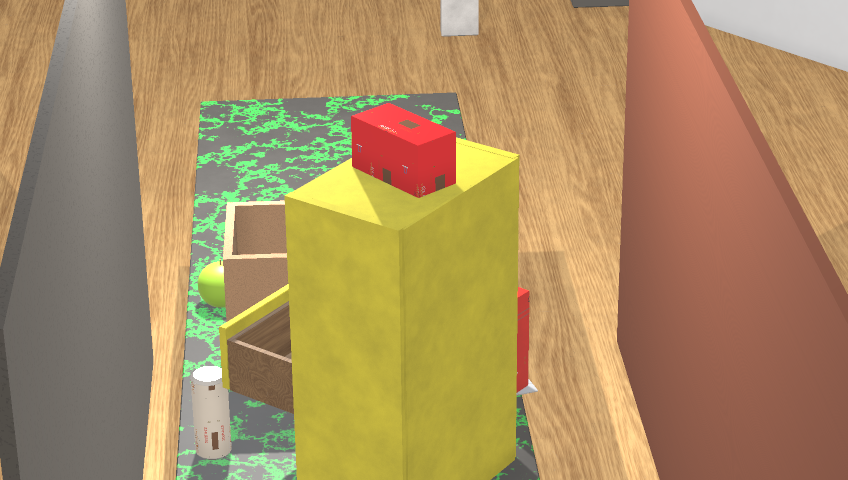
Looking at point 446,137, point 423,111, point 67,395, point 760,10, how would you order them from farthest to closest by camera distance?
point 760,10, point 423,111, point 67,395, point 446,137

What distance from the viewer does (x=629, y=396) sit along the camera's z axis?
442.0 centimetres

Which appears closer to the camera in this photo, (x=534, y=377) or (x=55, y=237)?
(x=55, y=237)

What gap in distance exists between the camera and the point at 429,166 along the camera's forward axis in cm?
273.8

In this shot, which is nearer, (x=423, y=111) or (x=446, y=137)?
(x=446, y=137)

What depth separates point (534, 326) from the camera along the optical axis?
15.406 ft

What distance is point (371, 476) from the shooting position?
286.1 cm

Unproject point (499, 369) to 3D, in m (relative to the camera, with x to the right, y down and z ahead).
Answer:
(0.107, 0.184, 2.966)

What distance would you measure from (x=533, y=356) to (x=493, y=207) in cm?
177.1

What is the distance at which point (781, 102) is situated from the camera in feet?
19.12

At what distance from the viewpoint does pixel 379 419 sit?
2810mm

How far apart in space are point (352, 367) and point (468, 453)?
0.26 m

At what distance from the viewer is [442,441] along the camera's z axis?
288.3 cm

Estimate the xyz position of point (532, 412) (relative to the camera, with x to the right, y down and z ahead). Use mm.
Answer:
(226, 360, 4366)

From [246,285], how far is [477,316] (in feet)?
1.55

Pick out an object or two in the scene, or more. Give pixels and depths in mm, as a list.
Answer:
- can [210, 413]: 3043 mm

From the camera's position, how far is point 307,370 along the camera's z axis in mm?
2856

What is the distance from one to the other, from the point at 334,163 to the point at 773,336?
1200 mm
